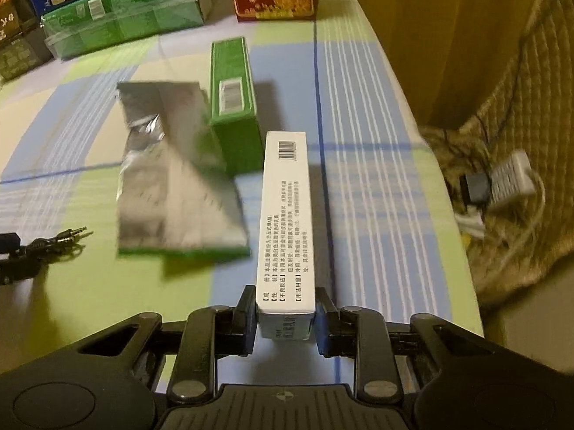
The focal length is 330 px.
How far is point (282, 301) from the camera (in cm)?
12.2
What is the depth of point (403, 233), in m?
0.209
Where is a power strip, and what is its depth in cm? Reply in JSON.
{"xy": [509, 181], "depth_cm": 47.9}
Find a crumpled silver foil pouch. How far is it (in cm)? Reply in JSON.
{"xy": [180, 185], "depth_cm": 19.9}
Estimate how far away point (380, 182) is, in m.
0.233
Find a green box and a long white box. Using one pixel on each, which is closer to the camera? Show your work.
Green box: pixel (235, 98), depth ≈ 20.8 cm
Long white box: pixel (285, 220), depth ≈ 14.8 cm
Compare the depths: 14.8 < 20.8
Answer: long white box
